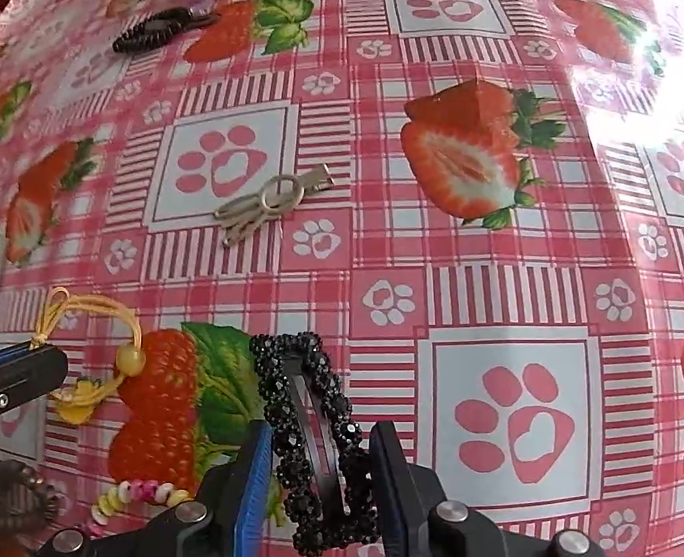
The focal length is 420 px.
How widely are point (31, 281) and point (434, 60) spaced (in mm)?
256

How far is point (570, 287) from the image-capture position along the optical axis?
0.15 metres

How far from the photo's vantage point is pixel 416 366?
15.0 centimetres

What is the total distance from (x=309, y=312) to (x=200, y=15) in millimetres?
241

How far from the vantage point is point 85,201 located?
0.656ft

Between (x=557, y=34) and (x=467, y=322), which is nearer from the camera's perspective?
(x=467, y=322)

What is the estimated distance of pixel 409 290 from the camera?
16.0 cm

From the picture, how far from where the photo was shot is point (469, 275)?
0.16 meters

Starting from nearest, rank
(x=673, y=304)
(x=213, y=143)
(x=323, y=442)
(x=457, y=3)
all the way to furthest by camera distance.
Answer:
(x=323, y=442)
(x=673, y=304)
(x=213, y=143)
(x=457, y=3)

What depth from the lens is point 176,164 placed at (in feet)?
0.65

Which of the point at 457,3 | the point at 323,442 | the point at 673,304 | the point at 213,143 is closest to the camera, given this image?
the point at 323,442

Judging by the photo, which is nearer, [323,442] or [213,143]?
[323,442]

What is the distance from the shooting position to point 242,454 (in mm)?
96

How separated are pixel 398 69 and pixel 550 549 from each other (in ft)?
0.72

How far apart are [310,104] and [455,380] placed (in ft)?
0.49

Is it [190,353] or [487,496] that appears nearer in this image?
[487,496]

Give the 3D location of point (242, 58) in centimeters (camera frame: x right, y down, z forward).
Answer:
(-5.8, -13.6, 22.2)

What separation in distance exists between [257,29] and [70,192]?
0.15 meters

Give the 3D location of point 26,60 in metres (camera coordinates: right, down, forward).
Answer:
(-0.319, -0.243, 0.294)

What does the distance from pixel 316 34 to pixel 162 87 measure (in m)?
0.10

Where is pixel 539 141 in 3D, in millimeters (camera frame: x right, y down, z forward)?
(95, -68, 177)

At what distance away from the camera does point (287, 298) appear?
16.5 centimetres

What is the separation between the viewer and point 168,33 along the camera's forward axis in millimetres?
236
